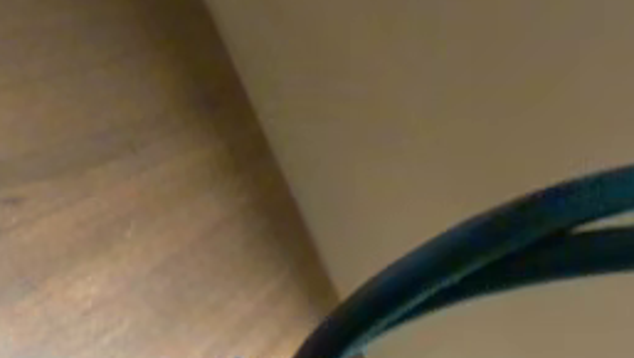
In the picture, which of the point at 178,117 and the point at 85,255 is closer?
the point at 85,255

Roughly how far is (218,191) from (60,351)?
27.4 centimetres

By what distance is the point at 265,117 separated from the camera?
942mm

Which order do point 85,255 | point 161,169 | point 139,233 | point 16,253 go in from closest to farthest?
point 16,253 < point 85,255 < point 139,233 < point 161,169

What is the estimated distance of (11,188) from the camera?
0.61 metres

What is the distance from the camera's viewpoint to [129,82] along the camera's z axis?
0.77 meters

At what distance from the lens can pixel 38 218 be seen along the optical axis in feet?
2.05

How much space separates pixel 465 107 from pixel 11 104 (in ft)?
1.46

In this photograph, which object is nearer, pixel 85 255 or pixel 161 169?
pixel 85 255

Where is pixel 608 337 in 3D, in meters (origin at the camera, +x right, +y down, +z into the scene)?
(0.300, 0.163, 0.839)

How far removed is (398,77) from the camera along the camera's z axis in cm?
85.7

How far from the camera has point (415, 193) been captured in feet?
2.91

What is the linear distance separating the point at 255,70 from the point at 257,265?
231 mm

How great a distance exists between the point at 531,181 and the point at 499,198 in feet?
0.13

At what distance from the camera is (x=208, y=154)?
84.2 cm

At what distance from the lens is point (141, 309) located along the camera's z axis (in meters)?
0.69

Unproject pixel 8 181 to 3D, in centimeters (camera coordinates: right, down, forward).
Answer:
(-23.9, 0.2, 61.3)

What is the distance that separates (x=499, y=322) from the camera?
0.89m

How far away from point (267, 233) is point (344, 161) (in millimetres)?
120

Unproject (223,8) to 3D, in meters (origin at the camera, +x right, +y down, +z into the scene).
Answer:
(-0.109, -0.197, 0.924)

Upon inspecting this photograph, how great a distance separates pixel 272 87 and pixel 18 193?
37.8 centimetres

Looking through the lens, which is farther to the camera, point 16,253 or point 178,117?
point 178,117

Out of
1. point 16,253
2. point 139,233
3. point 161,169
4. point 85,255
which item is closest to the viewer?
point 16,253
